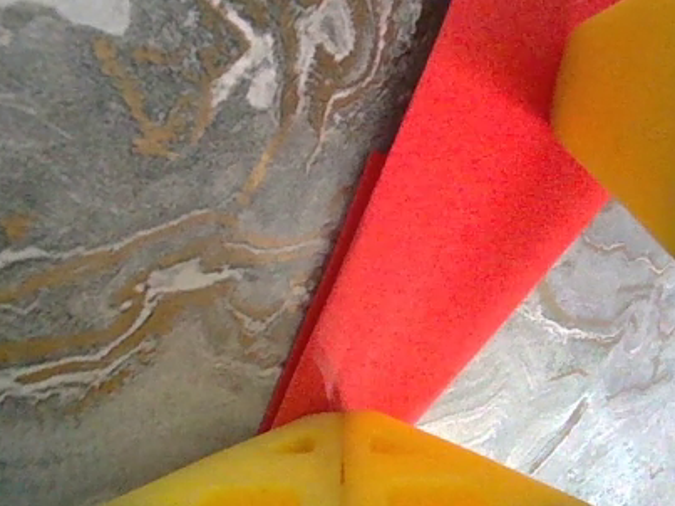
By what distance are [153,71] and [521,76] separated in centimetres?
5.2

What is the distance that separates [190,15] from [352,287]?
0.040 metres

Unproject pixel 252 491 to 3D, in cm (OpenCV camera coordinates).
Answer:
(-0.9, 2.6, 7.2)

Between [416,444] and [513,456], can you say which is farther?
[513,456]

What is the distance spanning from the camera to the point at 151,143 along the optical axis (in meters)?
0.063

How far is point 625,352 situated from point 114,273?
0.472 ft

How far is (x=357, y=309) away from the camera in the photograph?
87 millimetres

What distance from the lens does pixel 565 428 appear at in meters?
0.156

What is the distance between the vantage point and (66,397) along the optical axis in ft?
0.214

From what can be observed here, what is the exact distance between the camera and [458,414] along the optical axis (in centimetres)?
12.0

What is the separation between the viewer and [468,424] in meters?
0.123

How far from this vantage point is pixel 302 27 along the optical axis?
2.77 inches

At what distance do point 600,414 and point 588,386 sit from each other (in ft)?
0.052

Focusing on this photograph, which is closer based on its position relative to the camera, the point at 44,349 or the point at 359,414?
the point at 44,349

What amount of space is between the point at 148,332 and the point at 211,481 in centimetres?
1.8

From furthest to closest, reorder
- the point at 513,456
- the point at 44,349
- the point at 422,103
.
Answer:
the point at 513,456
the point at 422,103
the point at 44,349

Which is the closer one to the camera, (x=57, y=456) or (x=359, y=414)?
(x=57, y=456)

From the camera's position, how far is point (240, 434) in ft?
0.274

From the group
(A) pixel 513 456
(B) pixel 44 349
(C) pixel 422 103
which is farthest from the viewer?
(A) pixel 513 456

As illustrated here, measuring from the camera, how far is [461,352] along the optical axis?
10.4 cm

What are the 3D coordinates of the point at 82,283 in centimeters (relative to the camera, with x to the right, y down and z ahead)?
(-2.4, 0.3, 6.2)

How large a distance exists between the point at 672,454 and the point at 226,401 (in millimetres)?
203

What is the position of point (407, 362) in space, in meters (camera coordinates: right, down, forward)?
(0.010, 0.016, 0.097)
